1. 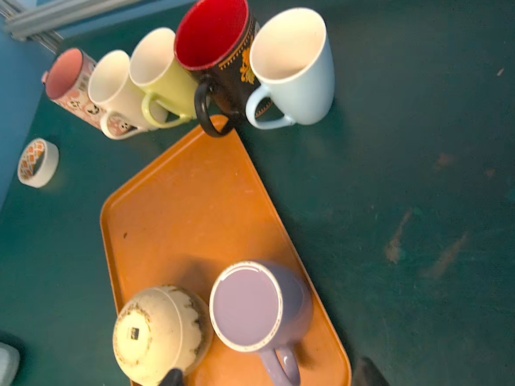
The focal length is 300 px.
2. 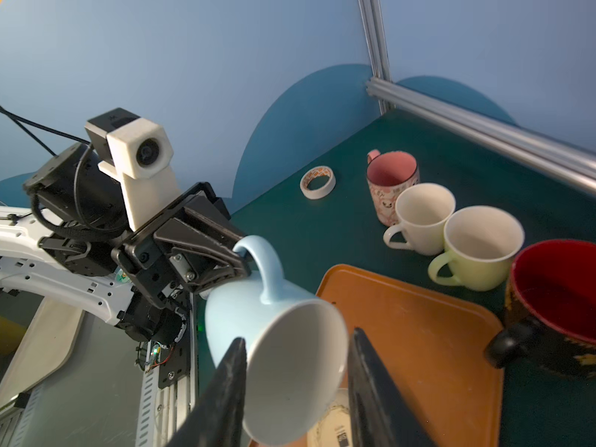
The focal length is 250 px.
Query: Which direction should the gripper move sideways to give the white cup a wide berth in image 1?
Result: right
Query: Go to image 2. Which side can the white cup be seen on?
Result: right
